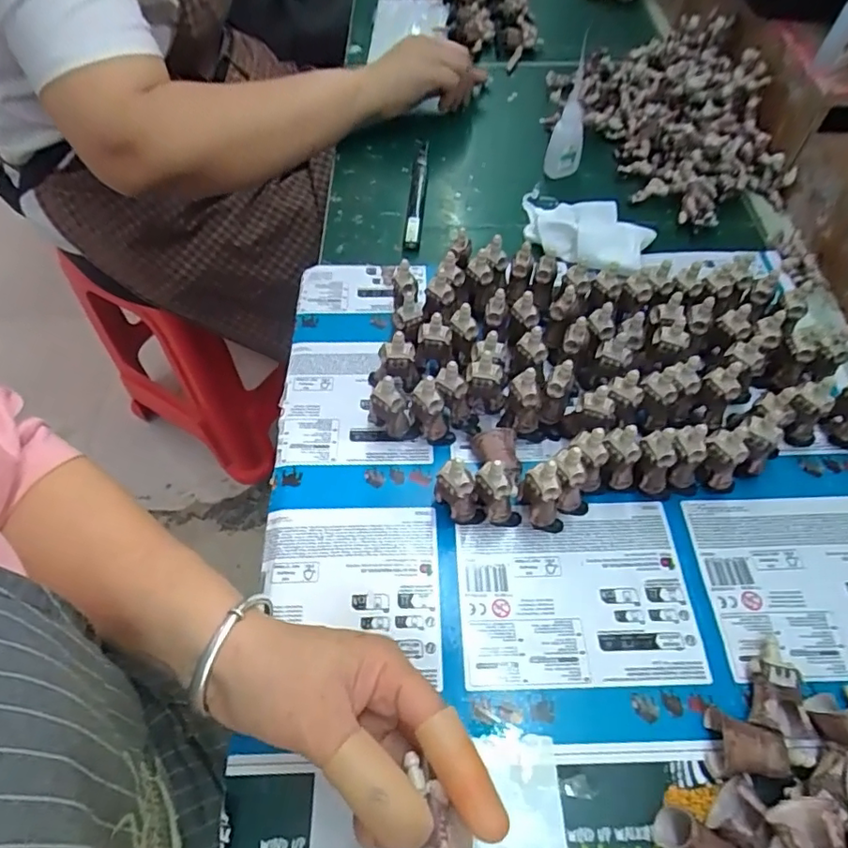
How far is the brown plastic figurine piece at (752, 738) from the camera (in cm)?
28.0
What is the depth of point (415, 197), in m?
0.551
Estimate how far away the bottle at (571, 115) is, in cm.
52.5
